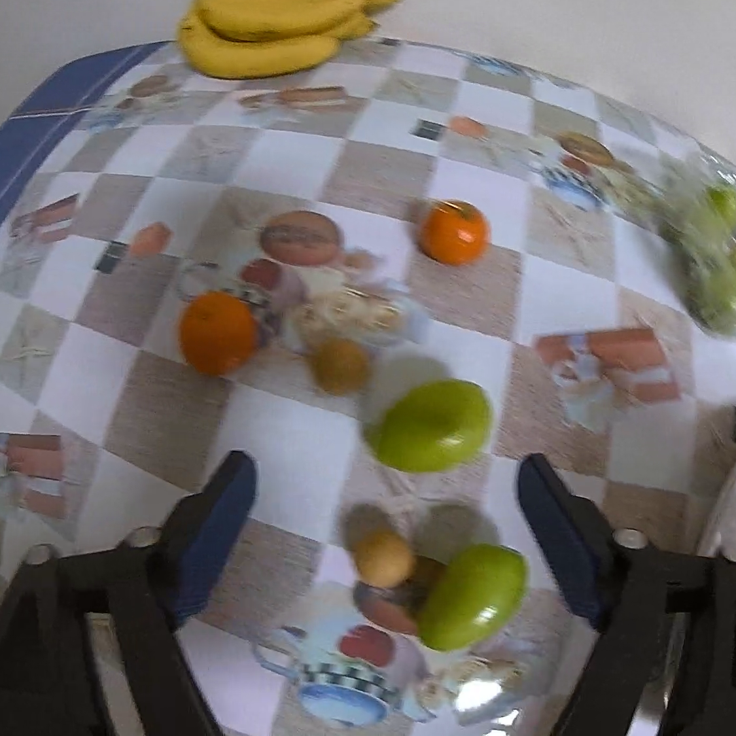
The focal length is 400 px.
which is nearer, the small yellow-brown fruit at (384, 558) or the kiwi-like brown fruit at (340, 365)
small yellow-brown fruit
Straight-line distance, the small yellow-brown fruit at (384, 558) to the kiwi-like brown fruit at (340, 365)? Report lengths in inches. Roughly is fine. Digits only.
3
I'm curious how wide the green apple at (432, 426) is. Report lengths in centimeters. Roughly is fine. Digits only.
4
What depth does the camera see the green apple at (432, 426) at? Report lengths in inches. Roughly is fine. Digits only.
6
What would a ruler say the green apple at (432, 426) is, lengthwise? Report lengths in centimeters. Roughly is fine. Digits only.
5
